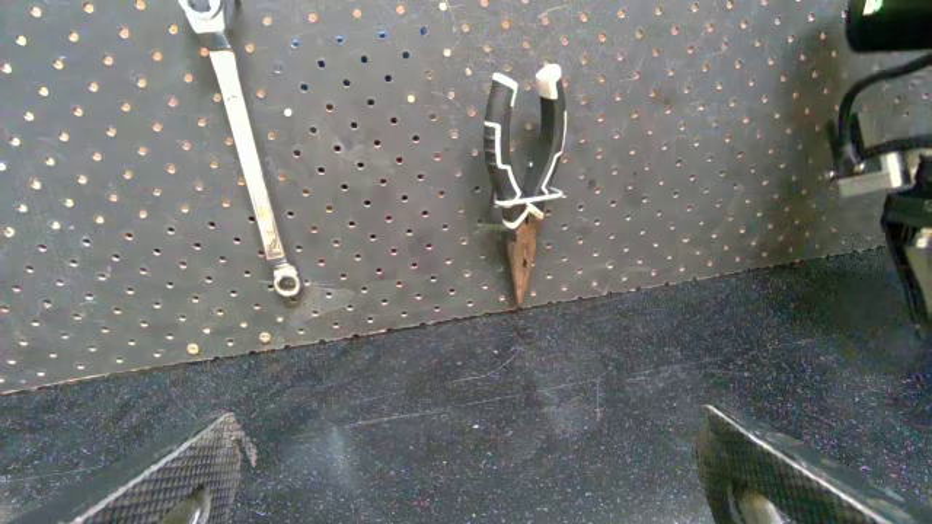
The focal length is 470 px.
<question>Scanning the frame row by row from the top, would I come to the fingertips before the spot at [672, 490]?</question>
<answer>Yes.</answer>
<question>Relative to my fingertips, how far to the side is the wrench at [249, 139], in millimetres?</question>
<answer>141 mm left or so.</answer>
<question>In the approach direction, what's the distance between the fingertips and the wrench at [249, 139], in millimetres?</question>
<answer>Around 213 mm forward.</answer>
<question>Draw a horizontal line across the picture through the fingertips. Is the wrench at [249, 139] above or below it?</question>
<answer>In the picture, the wrench at [249, 139] is above the fingertips.</answer>
